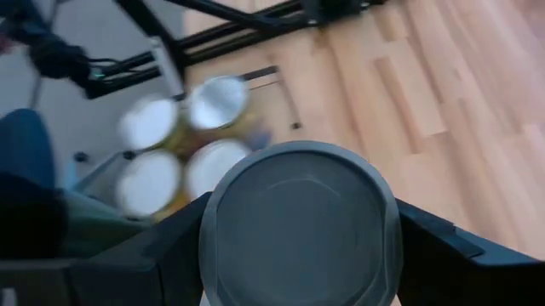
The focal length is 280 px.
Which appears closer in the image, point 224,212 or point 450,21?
point 224,212

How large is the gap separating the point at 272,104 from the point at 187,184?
33.1 centimetres

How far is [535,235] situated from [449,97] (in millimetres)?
236

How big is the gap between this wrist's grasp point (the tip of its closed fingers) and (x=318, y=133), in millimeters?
413

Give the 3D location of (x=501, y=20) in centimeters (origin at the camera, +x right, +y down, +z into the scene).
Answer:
(41.2, -24.0, 49.1)

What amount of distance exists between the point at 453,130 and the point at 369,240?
0.451 m

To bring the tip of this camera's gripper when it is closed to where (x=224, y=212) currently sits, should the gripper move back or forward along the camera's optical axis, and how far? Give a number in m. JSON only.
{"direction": "back", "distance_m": 0.018}

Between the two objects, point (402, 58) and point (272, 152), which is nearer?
point (272, 152)

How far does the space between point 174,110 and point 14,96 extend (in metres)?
2.701

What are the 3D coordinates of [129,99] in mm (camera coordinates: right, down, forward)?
(-933, -367, 1815)

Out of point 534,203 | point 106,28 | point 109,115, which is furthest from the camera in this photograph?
point 106,28

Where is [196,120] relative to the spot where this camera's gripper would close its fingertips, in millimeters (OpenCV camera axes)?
(-89, -54, 178)

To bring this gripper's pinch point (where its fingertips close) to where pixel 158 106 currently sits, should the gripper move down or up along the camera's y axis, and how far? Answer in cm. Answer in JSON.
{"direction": "up", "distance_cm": 7.3}

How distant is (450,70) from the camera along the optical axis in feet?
1.589

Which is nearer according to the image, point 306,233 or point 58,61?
point 306,233

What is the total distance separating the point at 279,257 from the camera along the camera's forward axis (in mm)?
92

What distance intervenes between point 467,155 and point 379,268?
439 millimetres

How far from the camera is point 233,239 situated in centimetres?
9.1

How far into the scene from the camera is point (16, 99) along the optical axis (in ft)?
7.030

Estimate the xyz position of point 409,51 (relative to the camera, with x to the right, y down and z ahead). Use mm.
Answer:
(261, -195, 519)

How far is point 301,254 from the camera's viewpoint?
9.2 centimetres

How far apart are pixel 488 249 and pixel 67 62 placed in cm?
78.2

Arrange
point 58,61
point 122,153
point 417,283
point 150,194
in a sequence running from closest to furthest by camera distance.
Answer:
point 417,283, point 150,194, point 58,61, point 122,153

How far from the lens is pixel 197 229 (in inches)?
3.21

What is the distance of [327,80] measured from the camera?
1.787ft

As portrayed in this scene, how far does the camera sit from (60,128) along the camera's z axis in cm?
188.6

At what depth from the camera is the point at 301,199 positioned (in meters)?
0.092
